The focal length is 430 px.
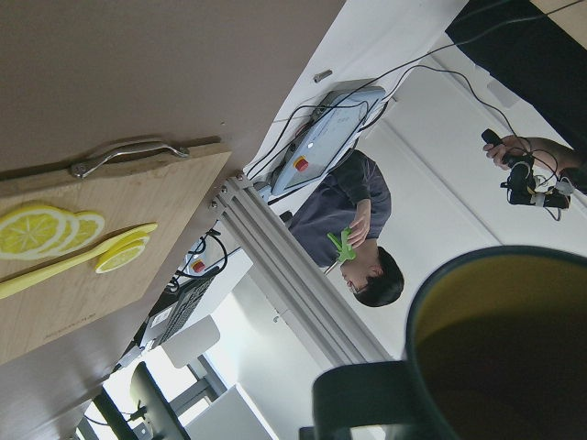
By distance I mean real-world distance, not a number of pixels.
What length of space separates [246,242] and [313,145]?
42.3cm

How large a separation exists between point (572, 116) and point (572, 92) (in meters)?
0.07

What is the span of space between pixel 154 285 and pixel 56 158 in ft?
1.36

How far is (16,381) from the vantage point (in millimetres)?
643

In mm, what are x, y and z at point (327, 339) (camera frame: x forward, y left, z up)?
(517, -41, -142)

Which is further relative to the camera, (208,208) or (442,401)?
(208,208)

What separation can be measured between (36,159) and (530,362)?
332mm

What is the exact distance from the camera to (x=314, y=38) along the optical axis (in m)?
0.44

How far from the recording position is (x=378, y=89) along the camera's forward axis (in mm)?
951

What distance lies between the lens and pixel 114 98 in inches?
12.41

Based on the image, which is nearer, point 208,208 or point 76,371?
point 208,208

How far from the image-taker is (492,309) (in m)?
0.15

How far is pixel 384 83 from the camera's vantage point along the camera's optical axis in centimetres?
102.4

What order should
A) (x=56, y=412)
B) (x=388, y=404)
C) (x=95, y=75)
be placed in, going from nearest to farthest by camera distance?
(x=388, y=404), (x=95, y=75), (x=56, y=412)

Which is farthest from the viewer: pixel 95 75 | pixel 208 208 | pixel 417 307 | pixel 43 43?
pixel 208 208

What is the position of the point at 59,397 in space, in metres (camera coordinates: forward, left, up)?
(0.881, 0.487, -0.363)

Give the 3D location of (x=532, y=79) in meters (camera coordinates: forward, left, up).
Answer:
(1.163, -0.652, 0.392)

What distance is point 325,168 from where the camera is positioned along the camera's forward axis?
1.12 meters

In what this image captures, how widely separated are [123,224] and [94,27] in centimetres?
22.5

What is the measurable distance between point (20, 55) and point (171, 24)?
9.9 cm

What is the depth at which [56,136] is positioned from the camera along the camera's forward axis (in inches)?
12.04

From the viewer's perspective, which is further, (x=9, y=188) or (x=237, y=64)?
(x=237, y=64)

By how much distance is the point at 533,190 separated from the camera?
971 millimetres
